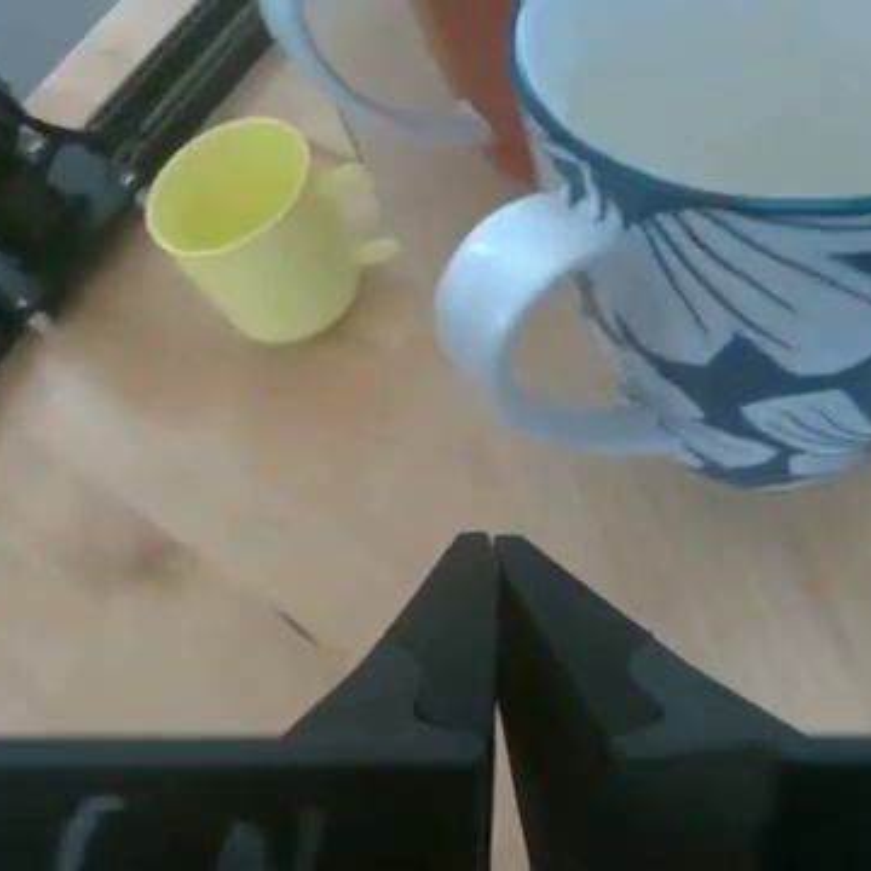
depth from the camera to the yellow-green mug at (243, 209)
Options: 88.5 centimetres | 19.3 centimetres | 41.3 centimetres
41.3 centimetres
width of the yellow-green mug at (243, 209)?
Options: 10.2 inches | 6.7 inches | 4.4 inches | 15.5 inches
4.4 inches
